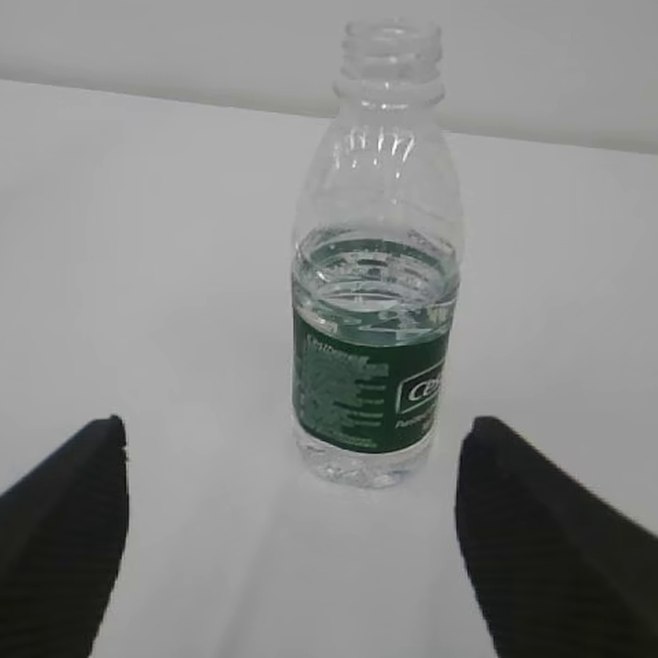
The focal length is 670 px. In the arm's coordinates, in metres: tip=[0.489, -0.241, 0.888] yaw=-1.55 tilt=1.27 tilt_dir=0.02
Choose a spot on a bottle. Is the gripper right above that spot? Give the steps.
Bottle: pixel (379, 274)
Going straight down, the gripper lands: below the image
Gap right in the image ≈ 0.032 m
Gap up in the image ≈ 0.105 m
Image right, in the arm's axes = (cos(yaw), sin(yaw)) = (cos(-1.55), sin(-1.55)) = (0.021, -1.000)
Image up, in the arm's axes = (-sin(yaw), cos(yaw)) = (1.000, 0.021)
Move = gap right × image right + gap up × image up = 0.032 × (0.021, -1.000) + 0.105 × (1.000, 0.021) = (0.106, -0.030) m
Goal = tip + move = (0.489, -0.241) + (0.106, -0.030) = (0.595, -0.271) m
Length of the move = √(0.106² + (-0.030)²) = 0.110 m
Lined up (within 0.02 m)? 0.110 ≥ 0.02, so no
